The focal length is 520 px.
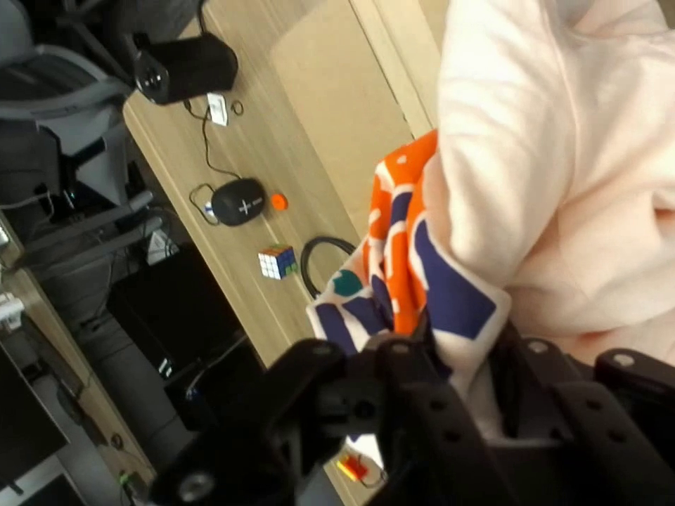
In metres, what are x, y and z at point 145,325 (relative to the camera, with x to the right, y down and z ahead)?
(-0.922, 0.348, 2.531)

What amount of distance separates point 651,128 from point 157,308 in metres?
2.663

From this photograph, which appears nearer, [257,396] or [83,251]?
[257,396]

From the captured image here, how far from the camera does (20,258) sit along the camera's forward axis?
2475mm

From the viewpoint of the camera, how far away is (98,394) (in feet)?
8.493

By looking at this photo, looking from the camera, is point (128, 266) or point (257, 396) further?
point (128, 266)

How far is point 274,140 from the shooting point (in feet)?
3.614

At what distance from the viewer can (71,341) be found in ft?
8.405

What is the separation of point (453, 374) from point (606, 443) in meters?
0.040

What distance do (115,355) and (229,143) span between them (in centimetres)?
239.4

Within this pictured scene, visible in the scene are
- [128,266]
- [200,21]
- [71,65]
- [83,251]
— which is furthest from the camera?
[128,266]

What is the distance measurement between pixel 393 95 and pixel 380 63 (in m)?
0.034

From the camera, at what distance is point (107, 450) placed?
279.8 centimetres

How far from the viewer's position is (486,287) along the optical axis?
13.3cm

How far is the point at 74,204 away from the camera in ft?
8.805

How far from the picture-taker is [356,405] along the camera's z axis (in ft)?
0.360

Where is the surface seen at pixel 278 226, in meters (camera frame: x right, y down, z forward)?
(-0.138, -0.062, 1.218)

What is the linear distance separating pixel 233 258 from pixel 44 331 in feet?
5.727

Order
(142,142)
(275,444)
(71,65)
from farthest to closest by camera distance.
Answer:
(71,65)
(142,142)
(275,444)

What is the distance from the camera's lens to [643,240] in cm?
14.1

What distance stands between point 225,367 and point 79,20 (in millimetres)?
1867

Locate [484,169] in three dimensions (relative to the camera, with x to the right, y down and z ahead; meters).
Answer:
(0.040, -0.023, 0.139)

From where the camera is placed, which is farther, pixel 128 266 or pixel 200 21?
pixel 128 266
